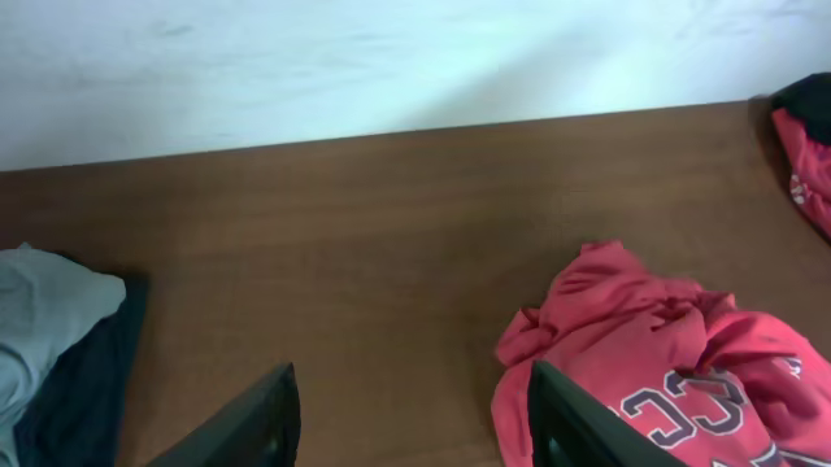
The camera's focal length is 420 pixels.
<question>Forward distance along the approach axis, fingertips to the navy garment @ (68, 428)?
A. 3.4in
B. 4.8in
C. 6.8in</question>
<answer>C. 6.8in</answer>
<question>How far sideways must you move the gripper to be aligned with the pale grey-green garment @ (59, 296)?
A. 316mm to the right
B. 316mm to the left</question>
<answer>B. 316mm to the left</answer>
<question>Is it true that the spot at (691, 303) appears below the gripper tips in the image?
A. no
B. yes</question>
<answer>A. no</answer>
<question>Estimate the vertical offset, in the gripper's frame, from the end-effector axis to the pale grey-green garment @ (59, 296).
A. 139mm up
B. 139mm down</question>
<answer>B. 139mm down</answer>
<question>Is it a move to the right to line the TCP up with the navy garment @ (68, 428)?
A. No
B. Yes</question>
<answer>A. No</answer>
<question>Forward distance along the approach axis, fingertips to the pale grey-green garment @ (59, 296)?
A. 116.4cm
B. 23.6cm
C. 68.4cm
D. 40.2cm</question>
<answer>B. 23.6cm</answer>
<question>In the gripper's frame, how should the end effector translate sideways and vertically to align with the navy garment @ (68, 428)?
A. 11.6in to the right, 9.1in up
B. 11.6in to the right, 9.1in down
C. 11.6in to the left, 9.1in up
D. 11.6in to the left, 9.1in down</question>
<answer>D. 11.6in to the left, 9.1in down</answer>
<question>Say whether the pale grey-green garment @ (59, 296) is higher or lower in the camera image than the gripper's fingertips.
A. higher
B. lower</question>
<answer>A. higher</answer>
